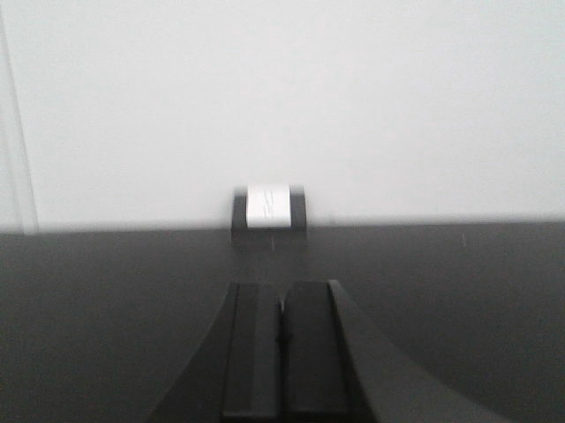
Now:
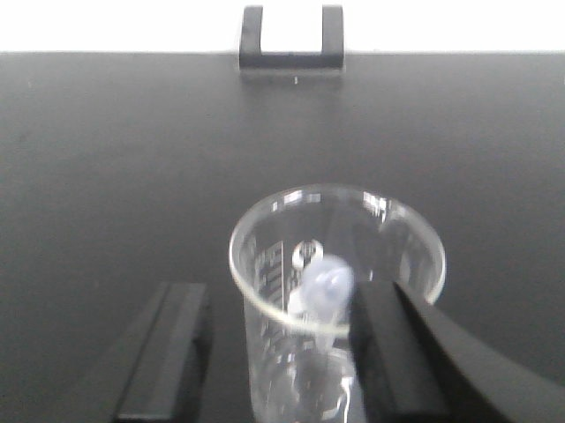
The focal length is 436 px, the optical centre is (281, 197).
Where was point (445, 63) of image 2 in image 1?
[381, 232]
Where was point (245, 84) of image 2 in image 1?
[236, 250]
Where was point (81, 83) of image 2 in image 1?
[113, 254]
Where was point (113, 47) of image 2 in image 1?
[134, 227]
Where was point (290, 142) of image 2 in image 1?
[270, 289]
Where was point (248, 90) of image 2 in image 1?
[238, 255]
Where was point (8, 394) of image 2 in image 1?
out of view
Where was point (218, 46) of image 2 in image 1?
[215, 224]
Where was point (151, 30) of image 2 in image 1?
[165, 214]
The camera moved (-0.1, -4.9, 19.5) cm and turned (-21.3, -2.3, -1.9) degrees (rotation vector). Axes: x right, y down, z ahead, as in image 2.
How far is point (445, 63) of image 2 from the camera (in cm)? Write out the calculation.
Same point in image 1: (381, 232)
Lens distortion: small
Without the rotation = (381, 232) rotated by (21.3, 2.3, 1.9) degrees = (406, 69)
Parallax in x = 406 − 445 = -39 px
Pixels from centre = 406 − 281 = 125 px
Depth = (focal length × move right − pixels from centre × move ahead) ÷ parallax = (436 × (-0.1) − 125 × 19.5) ÷ (-39) = (-43.6 − 2437.5) ÷ (-39) = -2481.1 ÷ (-39) = 63.6 cm
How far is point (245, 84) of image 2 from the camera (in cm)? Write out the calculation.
Same point in image 1: (236, 250)
Lens distortion: small
Without the rotation = (236, 250) rotated by (21.3, 2.3, 1.9) degrees = (254, 84)
Parallax in x = 254 − 245 = 9 px, too small to triangulate
Depth ≈ 58.5 cm
